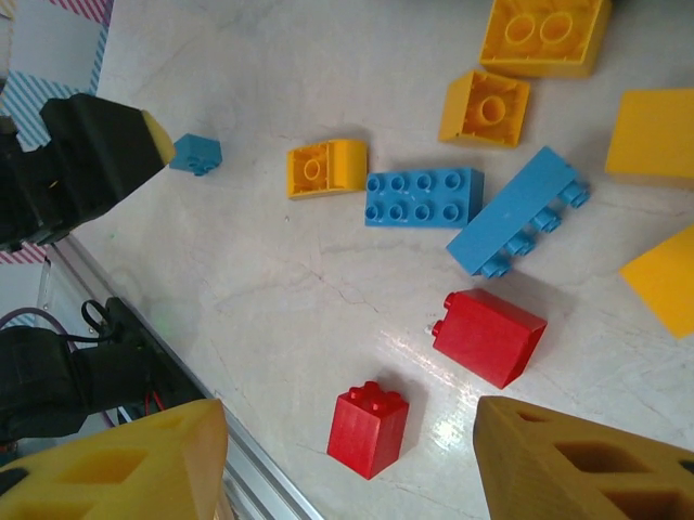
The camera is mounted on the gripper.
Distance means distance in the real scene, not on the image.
Input: How far is it from the spot at <185, 93> over to the spot at <344, 429>?
Output: 0.337 m
Input: how far away is the spot at <482, 249> from the camera in this shot
Output: 0.198 m
Input: How far back from the lens is the spot at <185, 93>?
Output: 0.403 m
